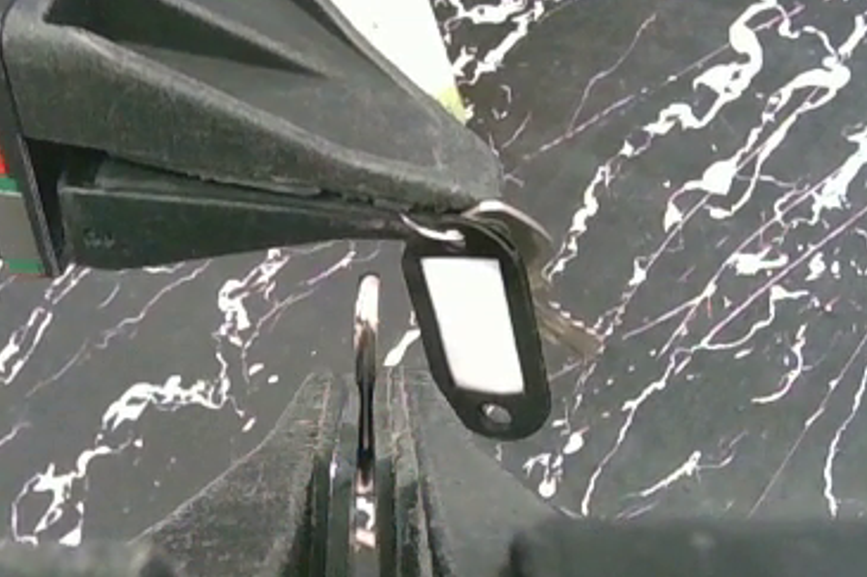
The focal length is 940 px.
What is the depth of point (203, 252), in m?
0.173
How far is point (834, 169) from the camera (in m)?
0.411
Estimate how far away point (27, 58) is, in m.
0.141
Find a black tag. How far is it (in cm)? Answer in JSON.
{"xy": [462, 264], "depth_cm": 16.0}
